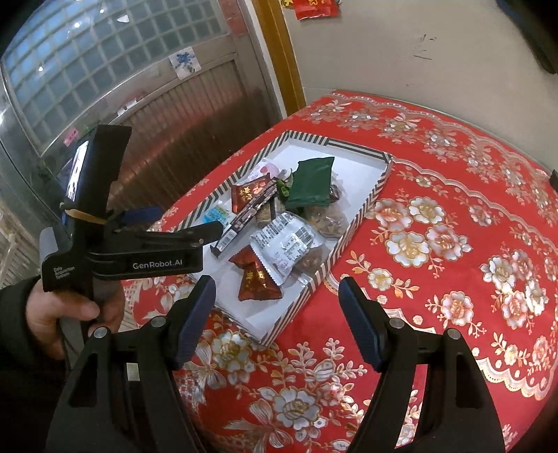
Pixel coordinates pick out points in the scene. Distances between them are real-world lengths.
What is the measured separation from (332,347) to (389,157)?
288 millimetres

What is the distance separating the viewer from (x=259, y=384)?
188 mm

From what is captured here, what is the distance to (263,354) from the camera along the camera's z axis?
209 mm

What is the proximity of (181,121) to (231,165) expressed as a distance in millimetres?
255

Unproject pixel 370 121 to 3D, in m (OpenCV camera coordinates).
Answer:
(0.226, -0.254, 0.433)

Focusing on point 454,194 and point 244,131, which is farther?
point 244,131

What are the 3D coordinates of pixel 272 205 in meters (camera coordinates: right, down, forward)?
(-0.005, -0.031, 0.304)

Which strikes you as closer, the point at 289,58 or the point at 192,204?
the point at 192,204

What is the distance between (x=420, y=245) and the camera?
235mm

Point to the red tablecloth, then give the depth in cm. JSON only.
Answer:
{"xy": [453, 278], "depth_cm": 19.4}

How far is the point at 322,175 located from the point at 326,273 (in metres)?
0.122

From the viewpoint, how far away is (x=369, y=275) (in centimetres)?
23.4

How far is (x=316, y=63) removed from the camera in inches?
23.23

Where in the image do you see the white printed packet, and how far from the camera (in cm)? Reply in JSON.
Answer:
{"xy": [284, 242], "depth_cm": 22.6}

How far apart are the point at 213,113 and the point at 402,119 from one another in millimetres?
542

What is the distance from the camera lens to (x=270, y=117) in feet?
2.458

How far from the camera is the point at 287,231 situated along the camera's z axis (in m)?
0.227

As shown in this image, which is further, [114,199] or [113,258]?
[114,199]

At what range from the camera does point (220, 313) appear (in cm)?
25.2
